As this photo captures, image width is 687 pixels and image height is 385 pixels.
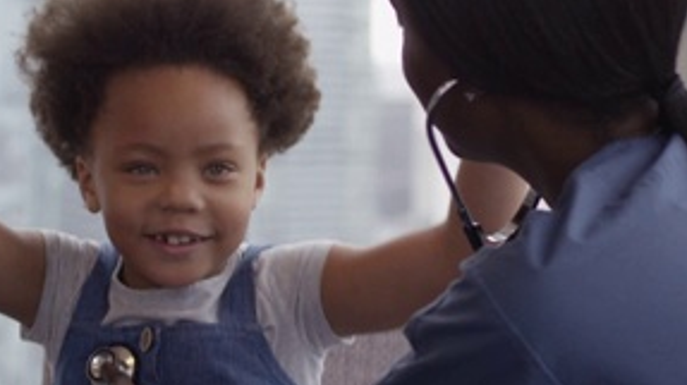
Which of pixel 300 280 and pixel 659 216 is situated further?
pixel 300 280

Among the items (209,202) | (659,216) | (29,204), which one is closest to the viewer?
(659,216)

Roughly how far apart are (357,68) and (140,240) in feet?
3.83

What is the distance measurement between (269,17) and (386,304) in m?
0.32

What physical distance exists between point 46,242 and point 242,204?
240 millimetres

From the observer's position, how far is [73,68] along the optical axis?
2020mm

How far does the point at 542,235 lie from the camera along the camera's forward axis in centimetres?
113

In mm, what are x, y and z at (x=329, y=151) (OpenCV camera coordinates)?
(-22, -62, 3083)

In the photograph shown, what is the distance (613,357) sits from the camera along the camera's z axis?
108cm

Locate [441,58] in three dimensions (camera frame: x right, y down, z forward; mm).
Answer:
(60, -81, 1230)

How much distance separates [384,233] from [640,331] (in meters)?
1.95

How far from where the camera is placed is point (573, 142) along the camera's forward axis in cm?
124

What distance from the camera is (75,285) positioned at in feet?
6.63

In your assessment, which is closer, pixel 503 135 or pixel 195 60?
pixel 503 135

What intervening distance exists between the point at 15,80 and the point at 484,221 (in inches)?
76.4

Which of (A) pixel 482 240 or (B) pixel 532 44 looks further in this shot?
(A) pixel 482 240

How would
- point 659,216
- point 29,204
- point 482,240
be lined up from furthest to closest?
point 29,204 > point 482,240 > point 659,216

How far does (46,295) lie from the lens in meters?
2.03

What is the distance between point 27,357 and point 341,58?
842 mm

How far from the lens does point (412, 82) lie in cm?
130

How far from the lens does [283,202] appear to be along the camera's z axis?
3145 millimetres

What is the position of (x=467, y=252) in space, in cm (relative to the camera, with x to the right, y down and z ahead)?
(11, 5, 183)

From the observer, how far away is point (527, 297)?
1100mm
